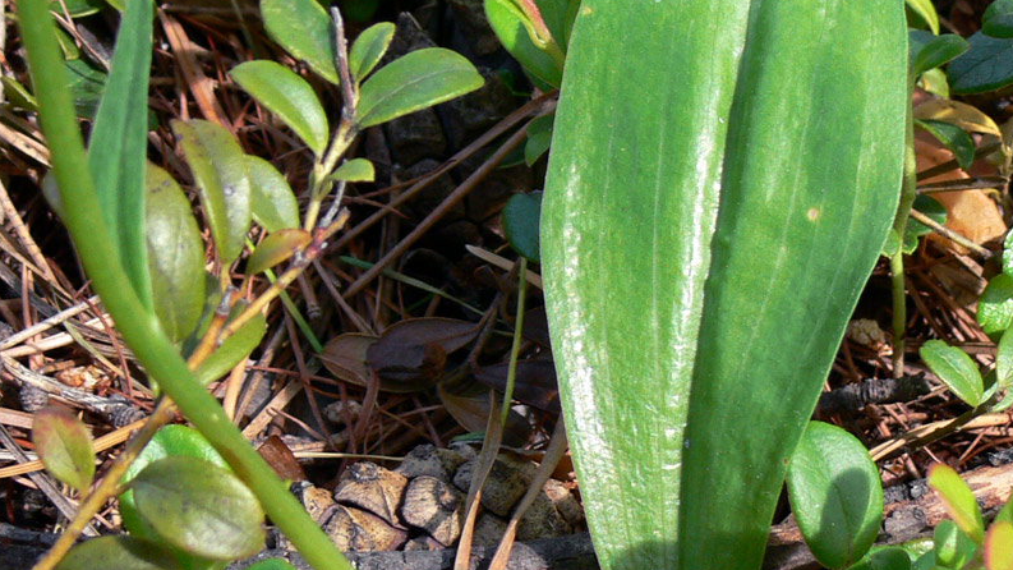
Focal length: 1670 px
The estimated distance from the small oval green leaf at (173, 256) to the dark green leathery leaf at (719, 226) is 2.8 inches.
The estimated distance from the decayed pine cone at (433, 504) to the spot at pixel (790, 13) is 3.2 inches.
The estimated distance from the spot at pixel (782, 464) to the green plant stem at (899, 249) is 1.7 inches.
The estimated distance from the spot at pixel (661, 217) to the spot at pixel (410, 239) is 2.3 inches.
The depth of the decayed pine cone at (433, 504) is 9.0 inches.
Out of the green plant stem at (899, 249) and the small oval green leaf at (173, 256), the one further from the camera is the green plant stem.
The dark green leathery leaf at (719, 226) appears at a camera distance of 8.3 inches.
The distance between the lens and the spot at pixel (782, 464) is 8.0 inches.
